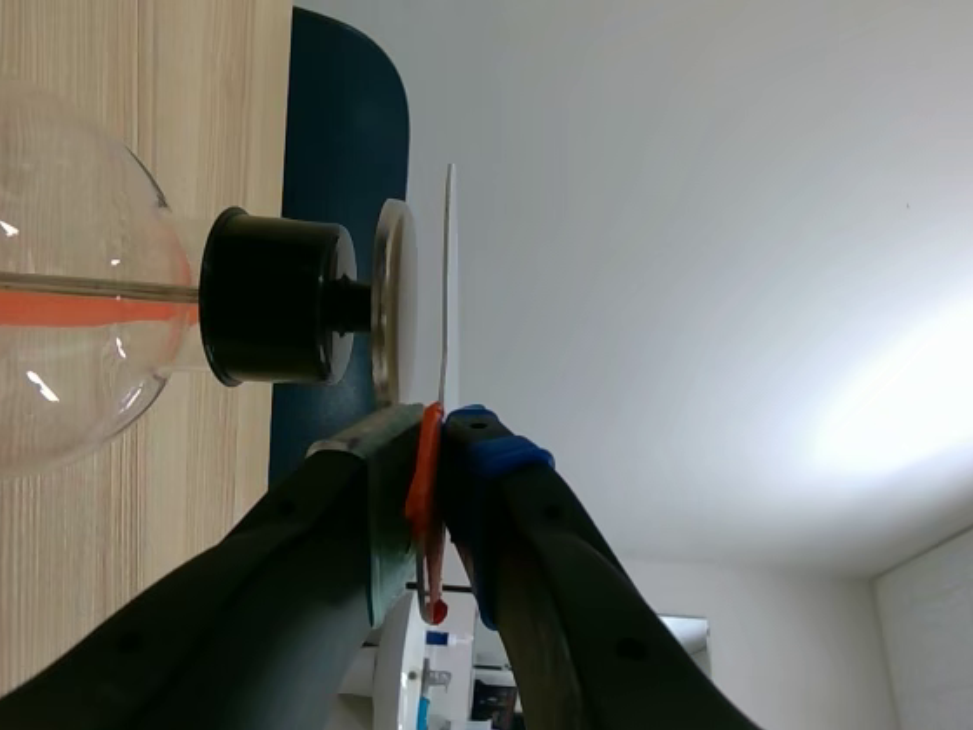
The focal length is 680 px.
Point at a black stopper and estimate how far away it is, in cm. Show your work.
Pixel: (286, 305)
Opposite edges: (284, 220), (284, 382)
Apparent span = 382 - 220 = 162 px
Physical span ≈ 3.4 cm
Depth = focal length × physical span / apparent span = 680 × 3.4 / 162 = 14.3 cm
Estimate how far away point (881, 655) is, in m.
2.43
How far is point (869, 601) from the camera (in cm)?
251.7
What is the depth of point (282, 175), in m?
0.56
